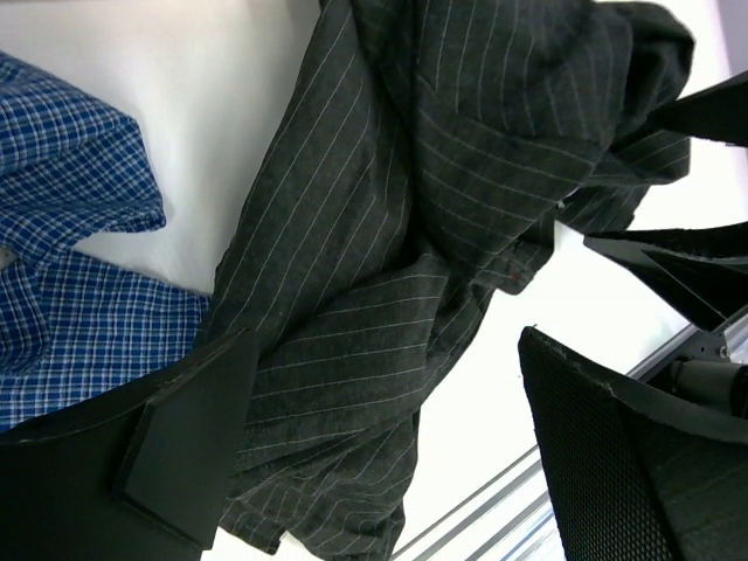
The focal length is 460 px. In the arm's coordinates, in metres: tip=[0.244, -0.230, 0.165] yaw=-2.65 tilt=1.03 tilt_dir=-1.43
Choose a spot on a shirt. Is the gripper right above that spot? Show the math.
Shirt: at (444, 210)
Going straight down, the gripper lands at: (299, 331)
Error right in the picture ≈ 0.075 m
Error up in the picture ≈ 0.063 m
Picture right, in the arm's axes = (cos(yaw), sin(yaw)) = (cos(-2.65), sin(-2.65)) = (-0.882, -0.472)
Picture up, in the arm's axes = (-sin(yaw), cos(yaw)) = (0.472, -0.882)
Move = error right × picture right + error up × picture up = 0.075 × (-0.882, -0.472) + 0.063 × (0.472, -0.882) = (-0.036, -0.091) m
Target = tip + move = (0.244, -0.230) + (-0.036, -0.091) = (0.208, -0.321) m
Length of the move = √((-0.036)² + (-0.091)²) = 0.098 m
Lined up (within 0.02 m)? 0.098 ≥ 0.02, so no
